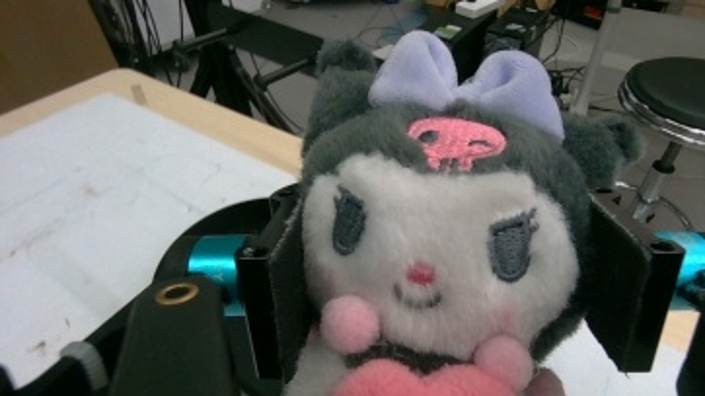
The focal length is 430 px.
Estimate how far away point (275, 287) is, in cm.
7.5
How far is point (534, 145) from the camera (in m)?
0.09
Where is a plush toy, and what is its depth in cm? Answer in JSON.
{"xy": [450, 168], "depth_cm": 8.1}
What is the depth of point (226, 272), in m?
0.08
